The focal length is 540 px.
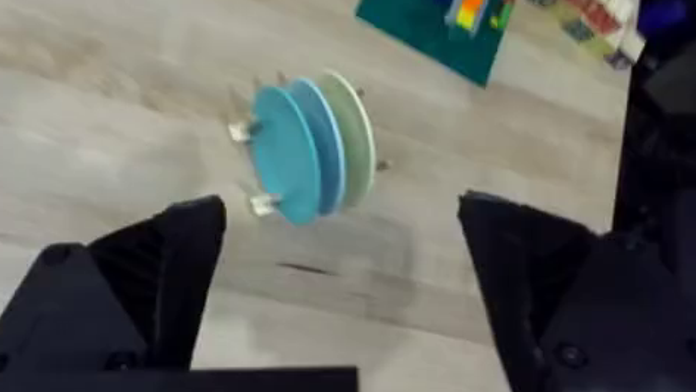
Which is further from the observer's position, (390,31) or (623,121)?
(623,121)

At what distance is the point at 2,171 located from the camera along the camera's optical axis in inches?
17.00

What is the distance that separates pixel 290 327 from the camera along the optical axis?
49.8cm

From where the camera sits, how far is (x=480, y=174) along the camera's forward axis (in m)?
0.574

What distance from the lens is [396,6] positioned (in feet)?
1.817

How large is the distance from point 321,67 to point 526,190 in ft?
0.853

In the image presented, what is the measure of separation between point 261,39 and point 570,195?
0.378 m

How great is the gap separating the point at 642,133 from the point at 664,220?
38.5 centimetres

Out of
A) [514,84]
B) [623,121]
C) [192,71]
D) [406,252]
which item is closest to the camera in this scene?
[192,71]

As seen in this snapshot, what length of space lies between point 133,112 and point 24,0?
129 mm

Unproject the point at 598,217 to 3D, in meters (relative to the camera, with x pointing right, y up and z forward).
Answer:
(0.285, -0.024, 0.621)

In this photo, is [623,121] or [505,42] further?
[623,121]

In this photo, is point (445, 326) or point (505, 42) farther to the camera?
point (505, 42)

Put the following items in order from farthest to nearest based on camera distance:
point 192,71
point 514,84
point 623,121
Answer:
1. point 623,121
2. point 514,84
3. point 192,71

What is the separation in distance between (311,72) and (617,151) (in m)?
0.377

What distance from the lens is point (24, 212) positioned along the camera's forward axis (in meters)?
0.435

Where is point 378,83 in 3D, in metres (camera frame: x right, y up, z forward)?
(0.031, 0.115, 0.544)

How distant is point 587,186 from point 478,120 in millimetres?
155

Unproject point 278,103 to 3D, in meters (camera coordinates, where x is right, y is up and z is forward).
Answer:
(-0.054, 0.072, 0.416)

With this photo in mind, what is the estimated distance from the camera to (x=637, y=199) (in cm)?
140.0

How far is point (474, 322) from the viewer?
1.834ft

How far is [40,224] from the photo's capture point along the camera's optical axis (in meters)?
0.438

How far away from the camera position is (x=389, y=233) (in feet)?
1.759
